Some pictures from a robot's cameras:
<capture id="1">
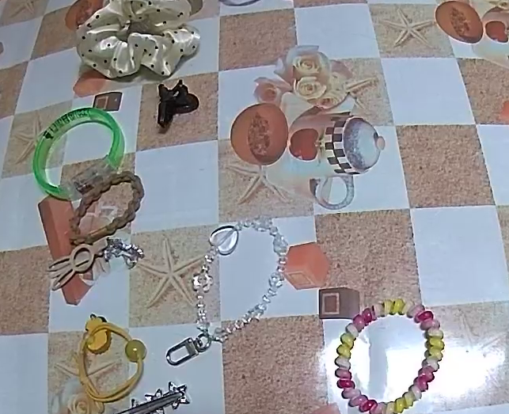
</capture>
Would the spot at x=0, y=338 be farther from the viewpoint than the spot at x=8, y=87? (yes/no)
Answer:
no
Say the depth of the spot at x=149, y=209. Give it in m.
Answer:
0.35
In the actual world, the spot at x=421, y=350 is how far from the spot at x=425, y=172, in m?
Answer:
0.12
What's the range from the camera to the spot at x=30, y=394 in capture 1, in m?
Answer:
0.30
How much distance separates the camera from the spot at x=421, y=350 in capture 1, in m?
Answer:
0.28
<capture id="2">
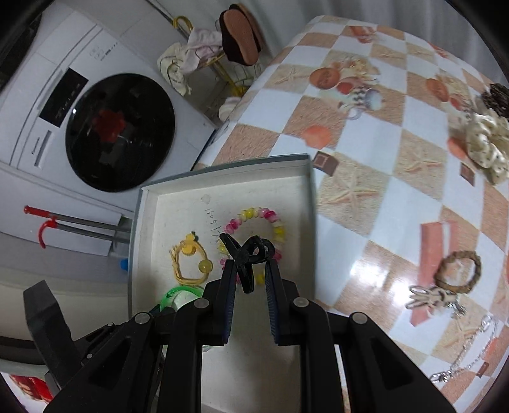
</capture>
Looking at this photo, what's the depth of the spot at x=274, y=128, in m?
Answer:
0.21
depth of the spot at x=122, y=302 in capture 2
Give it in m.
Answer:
0.60
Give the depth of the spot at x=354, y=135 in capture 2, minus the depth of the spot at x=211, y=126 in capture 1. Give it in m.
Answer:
-0.20
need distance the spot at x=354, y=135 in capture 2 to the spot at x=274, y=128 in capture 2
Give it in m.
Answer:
0.09
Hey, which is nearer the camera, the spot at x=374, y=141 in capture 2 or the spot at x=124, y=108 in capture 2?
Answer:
spot at x=374, y=141 in capture 2
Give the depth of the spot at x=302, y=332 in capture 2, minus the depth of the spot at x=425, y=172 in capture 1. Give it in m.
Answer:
-0.26
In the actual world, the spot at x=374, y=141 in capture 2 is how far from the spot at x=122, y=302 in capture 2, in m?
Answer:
0.87
